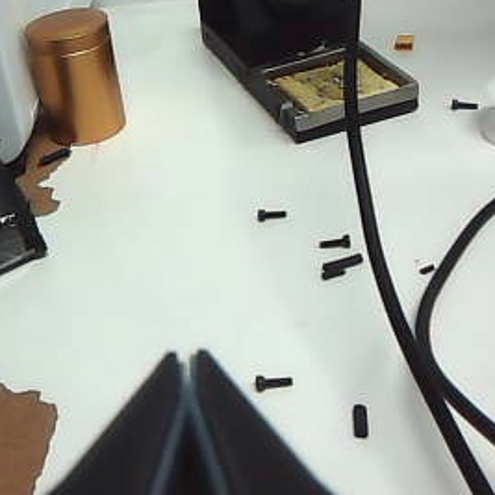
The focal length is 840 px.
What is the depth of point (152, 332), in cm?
33.8
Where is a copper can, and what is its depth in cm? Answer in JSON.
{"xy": [73, 62], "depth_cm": 44.7}
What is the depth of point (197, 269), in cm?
36.7
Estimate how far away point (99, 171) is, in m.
0.45
